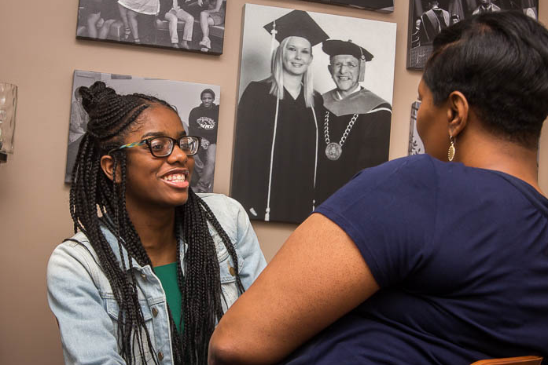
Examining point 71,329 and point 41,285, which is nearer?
point 71,329

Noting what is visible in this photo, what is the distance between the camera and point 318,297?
87 centimetres

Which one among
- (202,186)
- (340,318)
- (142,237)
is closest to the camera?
(340,318)

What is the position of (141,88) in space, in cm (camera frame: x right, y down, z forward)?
(-55, -39, 237)

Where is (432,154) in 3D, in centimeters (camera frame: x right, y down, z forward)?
(30, -5, 107)

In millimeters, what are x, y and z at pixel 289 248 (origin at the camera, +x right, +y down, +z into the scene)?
(25, 105, 915)

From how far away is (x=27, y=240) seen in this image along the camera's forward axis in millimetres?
2280

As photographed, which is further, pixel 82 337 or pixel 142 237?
pixel 142 237

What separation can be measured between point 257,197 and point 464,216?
1621 millimetres

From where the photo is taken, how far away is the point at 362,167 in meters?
2.57

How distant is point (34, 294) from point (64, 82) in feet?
2.81

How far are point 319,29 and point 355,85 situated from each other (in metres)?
0.30

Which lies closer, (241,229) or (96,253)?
(96,253)

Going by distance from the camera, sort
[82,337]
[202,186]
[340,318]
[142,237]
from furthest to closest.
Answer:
[202,186], [142,237], [82,337], [340,318]

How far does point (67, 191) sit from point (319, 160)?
1057 mm

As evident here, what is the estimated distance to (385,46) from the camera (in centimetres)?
261

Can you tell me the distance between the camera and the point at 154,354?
1.85m

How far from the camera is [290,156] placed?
250 cm

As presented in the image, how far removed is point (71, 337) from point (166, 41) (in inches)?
50.6

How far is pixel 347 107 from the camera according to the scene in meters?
2.56

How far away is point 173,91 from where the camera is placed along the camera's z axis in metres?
2.40

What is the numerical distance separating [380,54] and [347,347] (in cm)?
192

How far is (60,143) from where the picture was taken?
232 centimetres
